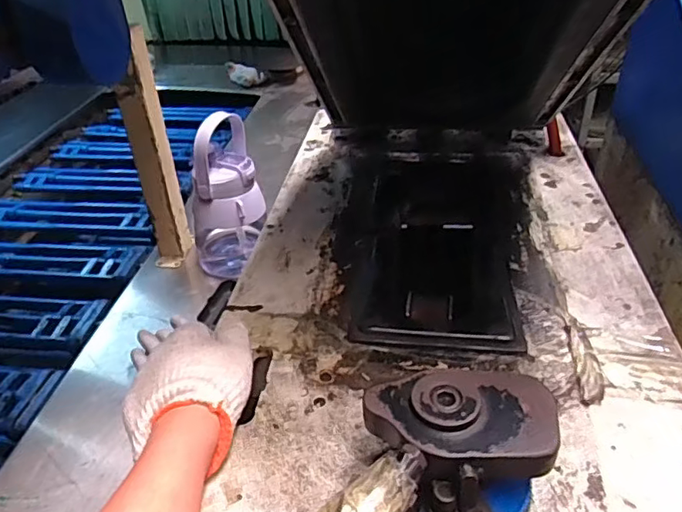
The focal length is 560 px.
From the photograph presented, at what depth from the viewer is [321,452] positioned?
1.303ft

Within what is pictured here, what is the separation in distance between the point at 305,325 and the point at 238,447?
0.445 feet

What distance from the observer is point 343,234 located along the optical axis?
24.99 inches

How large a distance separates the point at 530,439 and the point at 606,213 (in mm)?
417

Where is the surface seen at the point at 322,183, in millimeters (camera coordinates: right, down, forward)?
(-24, -96, 744)

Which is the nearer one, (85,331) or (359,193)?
(359,193)

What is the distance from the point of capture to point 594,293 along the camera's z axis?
0.537 metres

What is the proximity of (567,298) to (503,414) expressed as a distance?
232mm

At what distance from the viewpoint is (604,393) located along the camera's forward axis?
432mm

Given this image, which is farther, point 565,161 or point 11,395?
point 565,161

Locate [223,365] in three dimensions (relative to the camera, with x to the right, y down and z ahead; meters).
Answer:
(-0.086, 0.080, 0.415)

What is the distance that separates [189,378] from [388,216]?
321 mm

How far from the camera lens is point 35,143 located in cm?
132.2

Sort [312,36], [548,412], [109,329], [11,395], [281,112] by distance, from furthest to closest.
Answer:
[281,112]
[109,329]
[11,395]
[312,36]
[548,412]

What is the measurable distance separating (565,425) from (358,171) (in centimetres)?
44.8

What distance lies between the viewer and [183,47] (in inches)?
81.02

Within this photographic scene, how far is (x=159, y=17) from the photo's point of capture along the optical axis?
6.558 ft

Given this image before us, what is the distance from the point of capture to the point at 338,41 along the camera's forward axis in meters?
0.524

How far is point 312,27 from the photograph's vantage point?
0.490m

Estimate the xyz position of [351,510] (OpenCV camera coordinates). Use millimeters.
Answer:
(5, 127, 282)

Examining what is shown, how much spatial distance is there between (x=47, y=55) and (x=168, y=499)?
0.449 m

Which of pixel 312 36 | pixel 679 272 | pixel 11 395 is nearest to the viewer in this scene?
pixel 312 36
